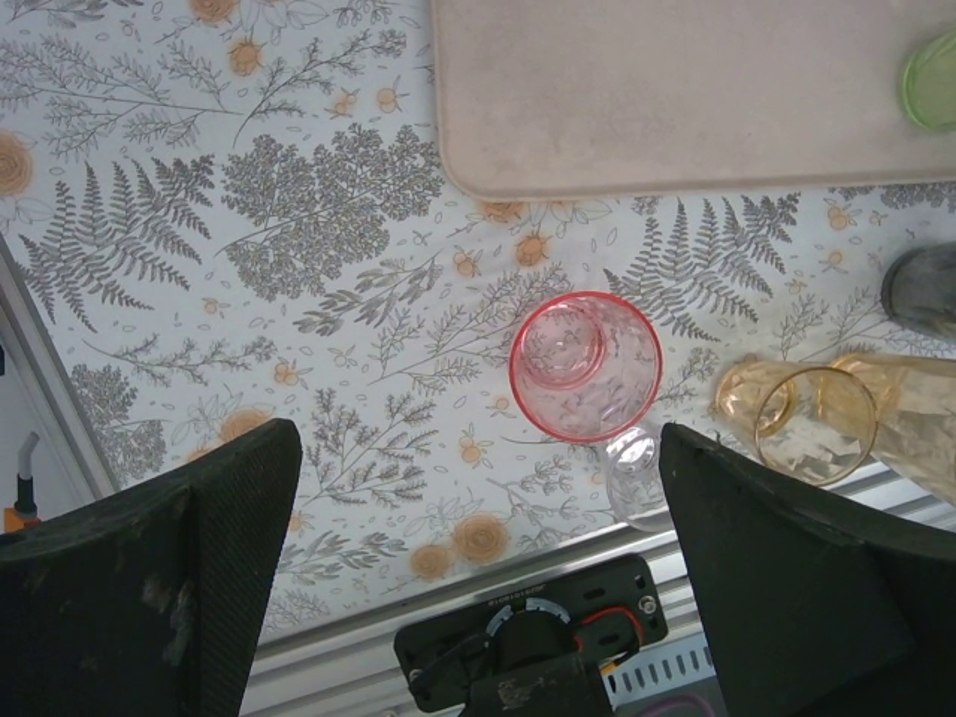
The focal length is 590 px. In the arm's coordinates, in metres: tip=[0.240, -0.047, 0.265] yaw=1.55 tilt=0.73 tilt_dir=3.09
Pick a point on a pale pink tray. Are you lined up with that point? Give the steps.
Pale pink tray: at (572, 97)
Going straight down, the gripper lands at: (473, 336)
Gap right in the picture ≈ 0.065 m
Gap up in the picture ≈ 0.156 m
Picture right, in the arm's axes = (cos(yaw), sin(yaw)) = (cos(1.55), sin(1.55)) = (0.021, 1.000)
Picture up, in the arm's axes = (-sin(yaw), cos(yaw)) = (-1.000, 0.021)
Move = gap right * picture right + gap up * picture up = 0.065 * (0.021, 1.000) + 0.156 * (-1.000, 0.021) = (-0.155, 0.068) m
Target = tip + move = (0.240, -0.047) + (-0.155, 0.068) = (0.085, 0.021) m
Length of the move = sqrt((-0.155)^2 + 0.068^2) = 0.169 m
Lined up (within 0.02 m)? 0.169 >= 0.02, so no
